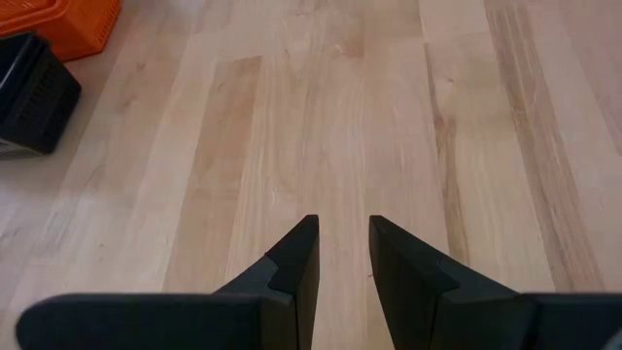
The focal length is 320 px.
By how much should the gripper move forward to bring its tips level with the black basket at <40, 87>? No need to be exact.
212 millimeters

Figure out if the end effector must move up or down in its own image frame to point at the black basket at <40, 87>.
up

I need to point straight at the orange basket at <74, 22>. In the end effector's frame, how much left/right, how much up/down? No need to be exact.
268 millimeters left, 98 millimeters up

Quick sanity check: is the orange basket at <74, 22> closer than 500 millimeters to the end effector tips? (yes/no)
yes

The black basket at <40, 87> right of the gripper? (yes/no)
no

